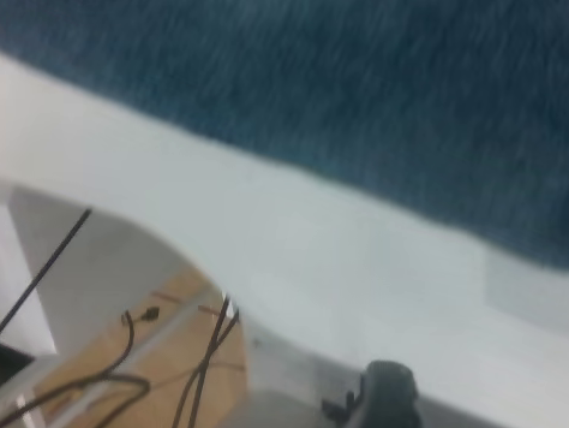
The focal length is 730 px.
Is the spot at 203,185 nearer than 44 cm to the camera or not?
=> yes
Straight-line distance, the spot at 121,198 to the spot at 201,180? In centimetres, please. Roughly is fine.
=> Close to 4 cm.
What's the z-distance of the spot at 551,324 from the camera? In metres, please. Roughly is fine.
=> 0.16 m or so.
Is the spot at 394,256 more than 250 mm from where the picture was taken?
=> no
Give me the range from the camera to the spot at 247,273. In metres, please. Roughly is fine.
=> Approximately 0.21 m.
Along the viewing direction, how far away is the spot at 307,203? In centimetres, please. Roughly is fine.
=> About 19 cm.
